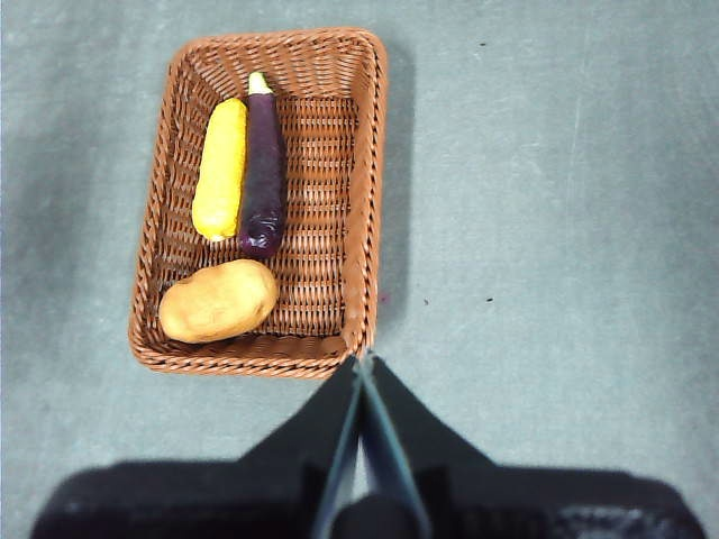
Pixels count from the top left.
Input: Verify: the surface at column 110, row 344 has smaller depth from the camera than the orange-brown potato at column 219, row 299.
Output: no
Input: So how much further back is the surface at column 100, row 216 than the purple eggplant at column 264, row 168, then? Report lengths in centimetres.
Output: about 6.7 cm
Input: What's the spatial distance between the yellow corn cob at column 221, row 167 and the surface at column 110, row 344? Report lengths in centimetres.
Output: about 19.2 cm
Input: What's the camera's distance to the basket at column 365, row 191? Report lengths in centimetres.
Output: about 40.1 cm
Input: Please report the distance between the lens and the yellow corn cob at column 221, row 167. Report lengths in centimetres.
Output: about 42.9 cm
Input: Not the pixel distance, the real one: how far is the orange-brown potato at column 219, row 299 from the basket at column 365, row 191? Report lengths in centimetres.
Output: about 14.0 cm
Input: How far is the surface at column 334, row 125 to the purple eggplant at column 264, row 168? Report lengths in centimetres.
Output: about 8.7 cm
